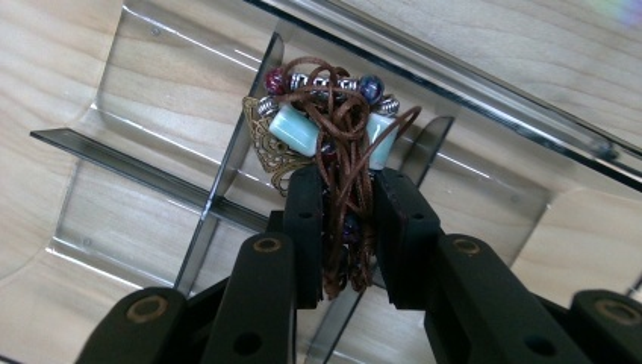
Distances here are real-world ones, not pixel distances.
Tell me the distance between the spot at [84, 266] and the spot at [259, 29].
123 millimeters.
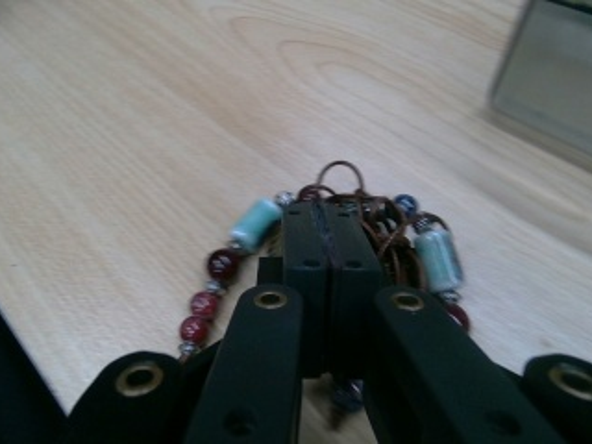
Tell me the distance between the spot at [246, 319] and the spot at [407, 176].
84 millimeters.
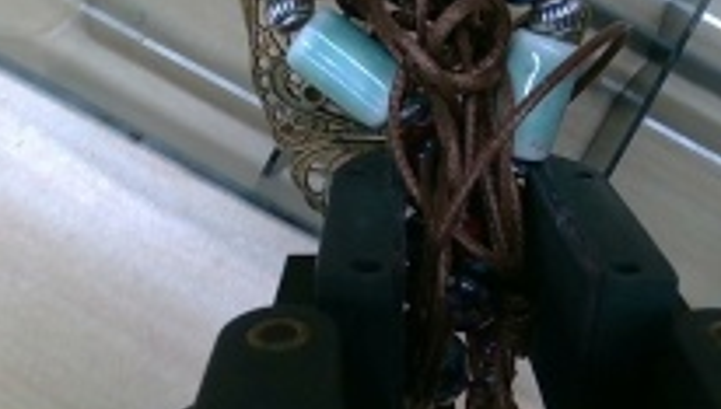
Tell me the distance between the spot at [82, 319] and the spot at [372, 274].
133 millimeters.
